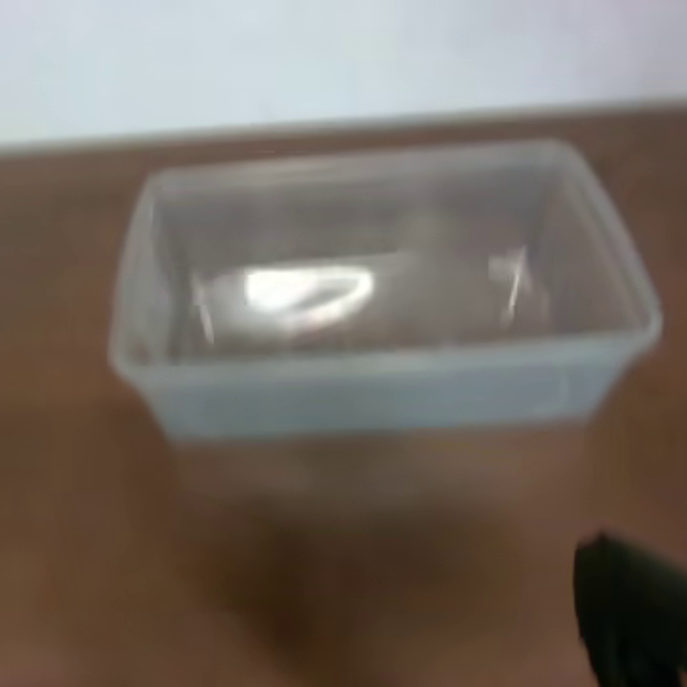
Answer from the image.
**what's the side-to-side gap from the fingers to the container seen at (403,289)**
right by 4.0 in

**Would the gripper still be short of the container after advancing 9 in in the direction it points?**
yes

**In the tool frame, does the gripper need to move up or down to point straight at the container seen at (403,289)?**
down

